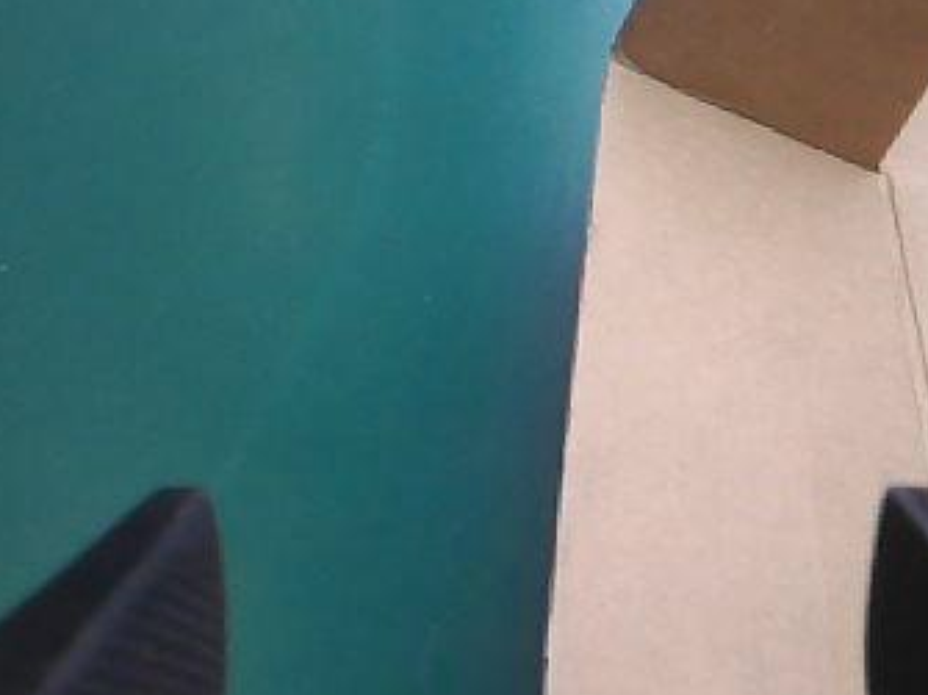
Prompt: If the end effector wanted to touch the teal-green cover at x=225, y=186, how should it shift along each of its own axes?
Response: left by 109 millimetres, down by 83 millimetres and forward by 350 millimetres

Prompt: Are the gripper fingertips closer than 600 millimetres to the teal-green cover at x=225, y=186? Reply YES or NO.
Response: YES

